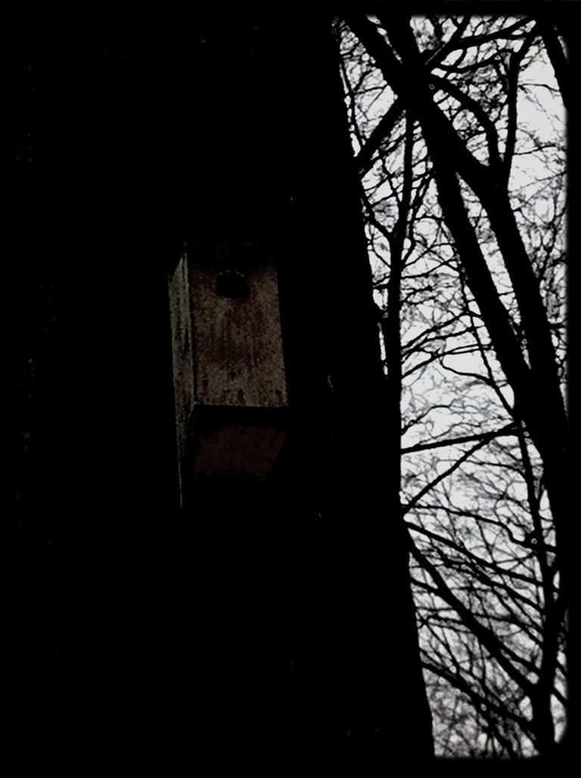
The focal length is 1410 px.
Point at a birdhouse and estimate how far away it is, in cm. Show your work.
Pixel: (228, 361)
Opposite edges: (225, 244), (230, 475)
Size in pixels = √((230 − 225)² + (475 − 244)²) = 231 px
Real size ≈ 31.0 cm
Distance = focal length × real size ÷ size in pixels = 1410 × 31.0 ÷ 231 = 189.2 cm
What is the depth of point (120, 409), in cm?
191.9
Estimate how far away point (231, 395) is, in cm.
184.4
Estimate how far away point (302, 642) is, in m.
1.893
